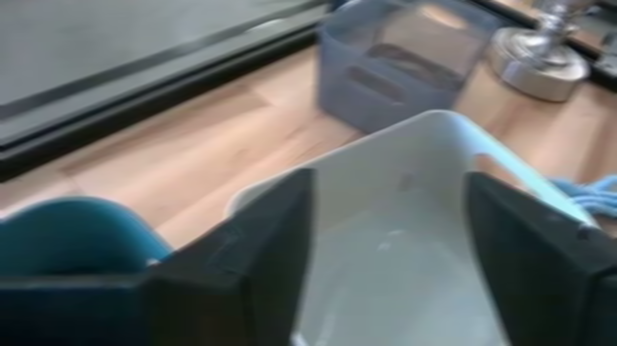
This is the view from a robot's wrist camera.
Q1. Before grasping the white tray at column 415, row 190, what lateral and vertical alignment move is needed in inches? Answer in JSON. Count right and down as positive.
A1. {"right_in": 1.6, "down_in": 4.9}

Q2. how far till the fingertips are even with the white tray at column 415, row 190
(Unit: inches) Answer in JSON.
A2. {"value_in": 8.5}

